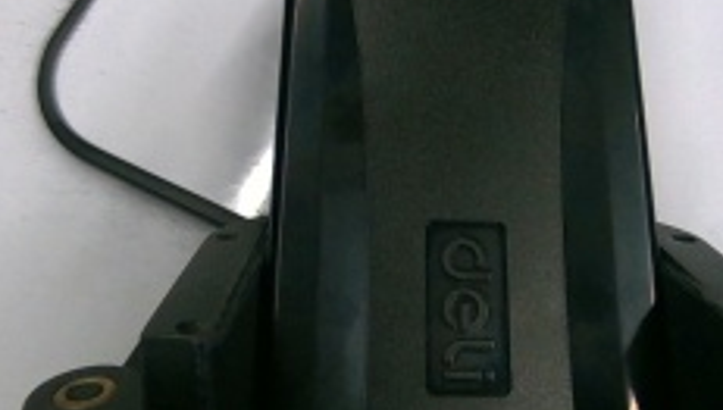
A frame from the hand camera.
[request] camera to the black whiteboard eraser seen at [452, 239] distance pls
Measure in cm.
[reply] 7.8 centimetres
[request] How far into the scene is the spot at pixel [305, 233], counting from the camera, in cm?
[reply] 7.9 centimetres
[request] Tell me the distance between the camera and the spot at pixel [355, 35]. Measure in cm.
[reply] 8.5 centimetres
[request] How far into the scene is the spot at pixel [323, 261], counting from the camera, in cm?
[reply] 7.8 centimetres
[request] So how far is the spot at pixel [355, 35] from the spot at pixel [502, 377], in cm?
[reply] 4.4 centimetres
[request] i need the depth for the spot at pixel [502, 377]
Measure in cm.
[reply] 7.4 centimetres
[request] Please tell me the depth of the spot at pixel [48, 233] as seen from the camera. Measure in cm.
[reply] 12.9 centimetres
